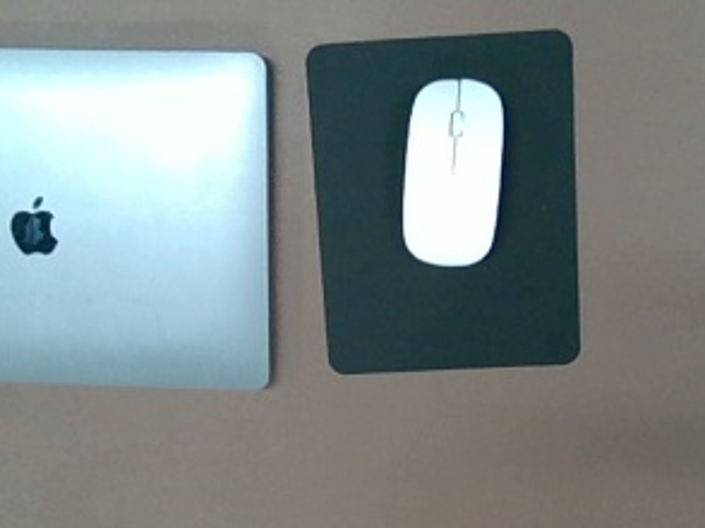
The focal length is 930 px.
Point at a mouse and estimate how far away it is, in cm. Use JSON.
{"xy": [454, 164], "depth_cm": 57.0}
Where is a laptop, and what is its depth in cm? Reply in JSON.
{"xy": [27, 214], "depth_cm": 59.3}
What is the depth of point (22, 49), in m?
0.576
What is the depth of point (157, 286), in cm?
60.0
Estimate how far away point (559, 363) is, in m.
0.610
